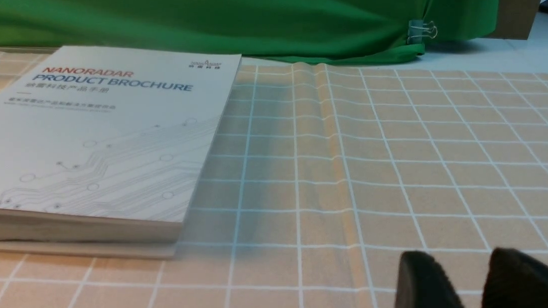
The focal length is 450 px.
greater camera distance (the surface at column 166, row 180, the brochure at column 100, row 136):
brochure at column 100, row 136
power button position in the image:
can't see any power button
the surface at column 183, row 218 distance from viewpoint (inches):
11
